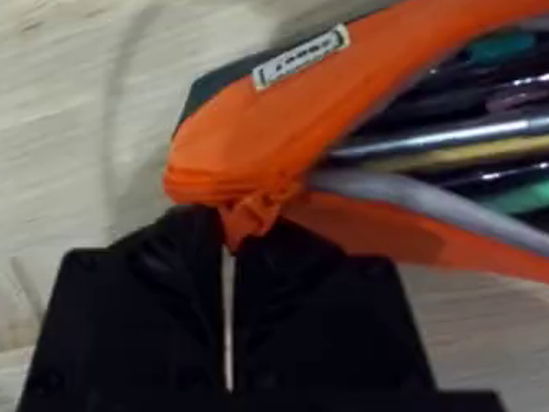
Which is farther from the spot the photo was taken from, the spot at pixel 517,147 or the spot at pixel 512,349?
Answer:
The spot at pixel 512,349.
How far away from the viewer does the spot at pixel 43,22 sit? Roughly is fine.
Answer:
~26 cm.
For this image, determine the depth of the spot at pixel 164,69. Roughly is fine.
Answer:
~26 cm.
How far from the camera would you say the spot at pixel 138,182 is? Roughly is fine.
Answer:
~27 cm.
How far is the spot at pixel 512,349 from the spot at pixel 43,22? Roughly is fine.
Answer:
~26 cm.
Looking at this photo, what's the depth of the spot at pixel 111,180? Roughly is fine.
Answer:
~27 cm.
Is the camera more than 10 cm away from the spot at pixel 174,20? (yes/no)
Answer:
Yes.
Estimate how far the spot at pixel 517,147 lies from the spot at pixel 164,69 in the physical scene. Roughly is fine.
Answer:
~15 cm.
